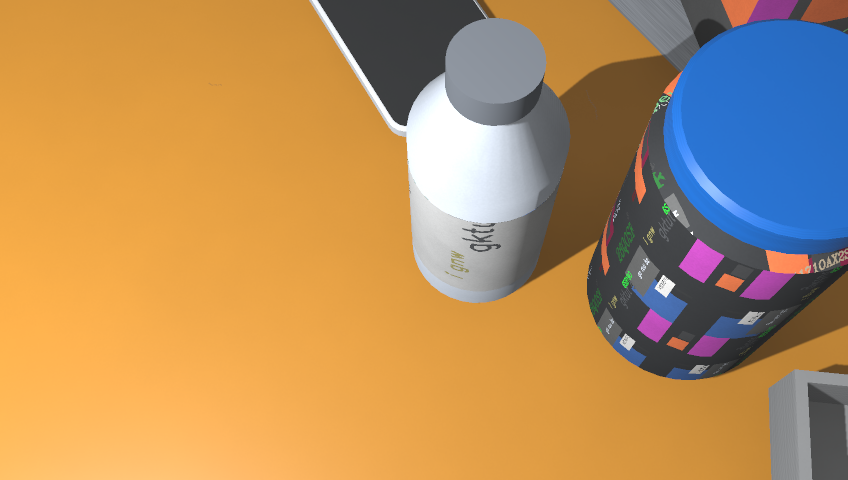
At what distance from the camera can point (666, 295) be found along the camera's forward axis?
12.34 inches

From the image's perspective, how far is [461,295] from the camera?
0.394m

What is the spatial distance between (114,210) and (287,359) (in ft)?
0.349

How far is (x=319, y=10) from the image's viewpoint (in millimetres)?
451

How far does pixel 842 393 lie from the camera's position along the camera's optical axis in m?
0.362

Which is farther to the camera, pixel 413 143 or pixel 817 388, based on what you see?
pixel 817 388

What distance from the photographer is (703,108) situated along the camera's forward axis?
0.264 m

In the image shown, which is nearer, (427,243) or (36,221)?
(427,243)

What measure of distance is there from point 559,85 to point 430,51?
63mm

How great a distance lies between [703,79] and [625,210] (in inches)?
2.39

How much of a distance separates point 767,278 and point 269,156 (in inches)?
9.31

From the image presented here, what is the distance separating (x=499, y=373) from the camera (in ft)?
1.276

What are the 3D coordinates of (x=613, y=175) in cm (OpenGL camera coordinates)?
(8.5, 2.9, -42.3)

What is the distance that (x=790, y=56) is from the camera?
0.271m

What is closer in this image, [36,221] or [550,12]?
[36,221]

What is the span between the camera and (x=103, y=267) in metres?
0.409

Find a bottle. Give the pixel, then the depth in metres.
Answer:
(485,162), 0.298 metres

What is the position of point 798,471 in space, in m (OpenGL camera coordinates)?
(0.136, -0.084, -0.342)
